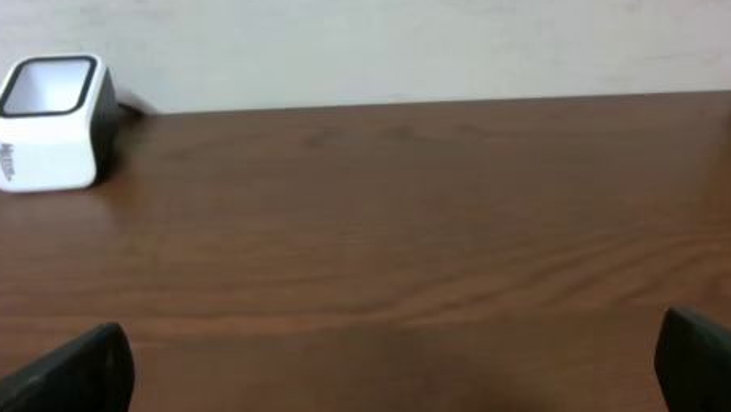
### closer to camera: the spot at pixel (568, 197) or the spot at pixel (608, 47)?
the spot at pixel (568, 197)

### Give me the direct distance from the spot at pixel (149, 196) to the spot at pixel (460, 226).
0.264 metres

### Taking 0.5 metres as the threshold, is the spot at pixel (579, 230) beyond it from the camera? Answer yes or no.
no

### Checking: how far is the spot at pixel (608, 47) from the spot at pixel (568, 197)?
0.265 metres

### From the camera's viewpoint, is the spot at pixel (318, 270) closer in than the spot at pixel (47, 60)? Answer yes or no.
yes

### What's the depth of the spot at pixel (149, 196) in this frame?
0.451 metres

### Depth of the spot at pixel (460, 226) from the viewer?
0.410 metres

